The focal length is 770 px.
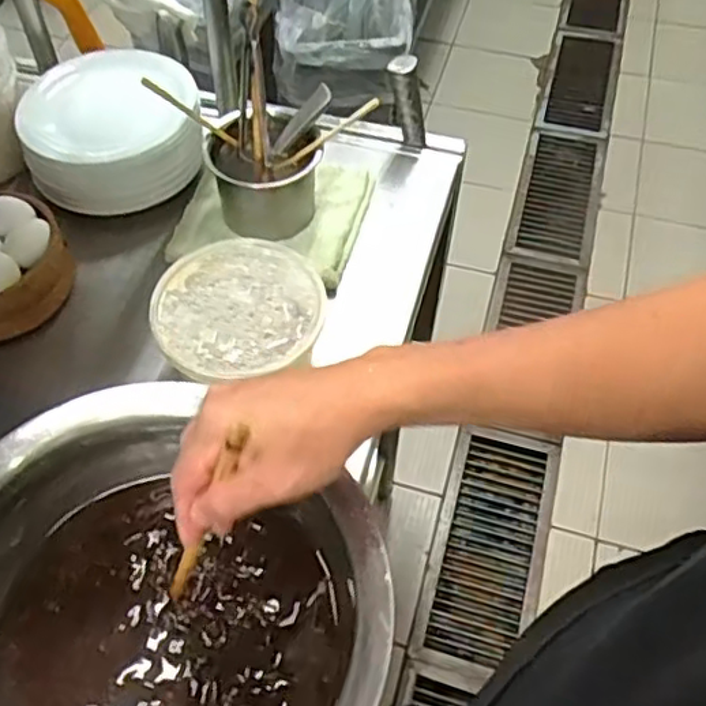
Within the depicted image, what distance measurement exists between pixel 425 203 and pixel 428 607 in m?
0.852

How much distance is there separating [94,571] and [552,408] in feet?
1.118

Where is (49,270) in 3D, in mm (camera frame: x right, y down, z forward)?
(-285, -78, 708)

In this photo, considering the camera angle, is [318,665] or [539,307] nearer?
[318,665]

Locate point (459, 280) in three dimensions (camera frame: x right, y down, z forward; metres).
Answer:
(0.262, -0.179, 1.890)

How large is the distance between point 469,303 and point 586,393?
58.20 inches

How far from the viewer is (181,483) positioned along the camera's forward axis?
1.420 ft

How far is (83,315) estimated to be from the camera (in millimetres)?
759

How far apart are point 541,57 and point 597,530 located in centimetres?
154.7

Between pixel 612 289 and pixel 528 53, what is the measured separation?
97.2cm

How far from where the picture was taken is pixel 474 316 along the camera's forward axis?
186.8cm

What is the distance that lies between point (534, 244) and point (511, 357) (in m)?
1.627

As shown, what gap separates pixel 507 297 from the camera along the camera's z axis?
6.222 ft

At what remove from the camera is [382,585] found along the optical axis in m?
0.455

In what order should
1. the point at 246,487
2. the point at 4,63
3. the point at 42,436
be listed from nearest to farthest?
the point at 246,487
the point at 42,436
the point at 4,63

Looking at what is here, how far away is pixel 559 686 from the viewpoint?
319 mm

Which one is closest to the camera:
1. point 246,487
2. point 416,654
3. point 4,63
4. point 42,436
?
point 246,487

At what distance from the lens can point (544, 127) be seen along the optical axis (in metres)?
2.226

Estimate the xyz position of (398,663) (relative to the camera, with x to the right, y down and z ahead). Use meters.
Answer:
(0.081, 0.551, 1.372)

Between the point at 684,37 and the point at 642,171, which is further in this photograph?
the point at 684,37

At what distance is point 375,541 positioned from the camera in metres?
0.468

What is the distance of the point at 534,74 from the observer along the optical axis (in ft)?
7.743

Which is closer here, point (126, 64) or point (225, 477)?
point (225, 477)
